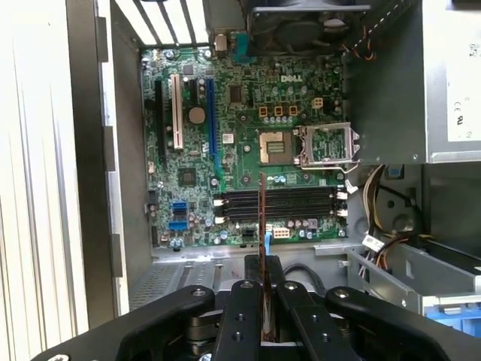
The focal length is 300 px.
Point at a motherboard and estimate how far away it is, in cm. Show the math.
Location: (231, 116)
Endpoints: (146, 143), (346, 137)
Size in the image = √((346 - 146)² + (143 - 137)²) = 200 px
True size ≈ 24.5 cm
Depth = focal length · true size / size in the image = 300 · 24.5 / 200 = 36.8 cm
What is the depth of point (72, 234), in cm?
37.4
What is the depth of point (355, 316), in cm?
9.9
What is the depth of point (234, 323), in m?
0.088
